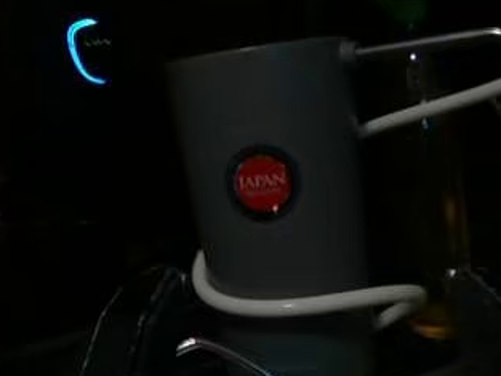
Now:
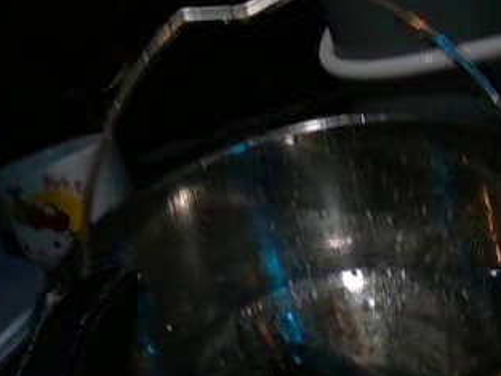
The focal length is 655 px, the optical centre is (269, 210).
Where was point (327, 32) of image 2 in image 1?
[201, 255]
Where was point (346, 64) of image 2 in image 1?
[216, 294]
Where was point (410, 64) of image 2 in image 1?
[272, 307]
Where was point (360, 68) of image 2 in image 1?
[229, 300]
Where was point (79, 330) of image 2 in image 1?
on the gripper
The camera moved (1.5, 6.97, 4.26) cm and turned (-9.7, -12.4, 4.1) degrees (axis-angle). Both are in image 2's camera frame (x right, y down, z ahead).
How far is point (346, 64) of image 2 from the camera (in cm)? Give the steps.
Match in image 1: (216, 294)
Lens distortion: small
Without the rotation = (216, 294) rotated by (9.7, 12.4, -4.1) degrees = (361, 181)
Shift in y = 181 − 64 = 117 px
Pixels from centre = 181 − 210 = -29 px
Depth = (focal length × move down − pixels from centre × move ahead) / shift = (655 × 6.97 − (-29) × 4.26) / 117 = (4565.35 − (-123.54)) / 117 = 4688.89 / 117 = 40.1 cm
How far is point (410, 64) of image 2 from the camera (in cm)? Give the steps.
Match in image 1: (272, 307)
Lens distortion: small
Without the rotation = (272, 307) rotated by (9.7, 12.4, -4.1) degrees = (419, 190)
Shift in y = 190 − 64 = 126 px
Pixels from centre = 190 − 210 = -20 px
Depth = (focal length × move down − pixels from centre × move ahead) / shift = (655 × 6.97 − (-20) × 4.26) / 126 = (4565.35 − (-85.2)) / 126 = 4650.55 / 126 = 36.9 cm
